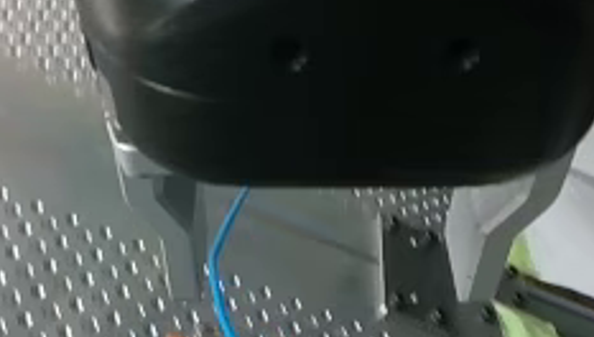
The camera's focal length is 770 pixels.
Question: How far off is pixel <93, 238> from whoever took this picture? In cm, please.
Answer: Roughly 43.0 centimetres from the viewpoint.

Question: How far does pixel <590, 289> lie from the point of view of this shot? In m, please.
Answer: Roughly 0.618 metres.

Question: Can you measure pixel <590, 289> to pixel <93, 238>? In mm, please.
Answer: Around 399 millimetres, point to point.

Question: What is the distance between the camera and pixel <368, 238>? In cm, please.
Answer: Estimated at 54.4 centimetres.

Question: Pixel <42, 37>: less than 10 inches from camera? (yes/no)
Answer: No.

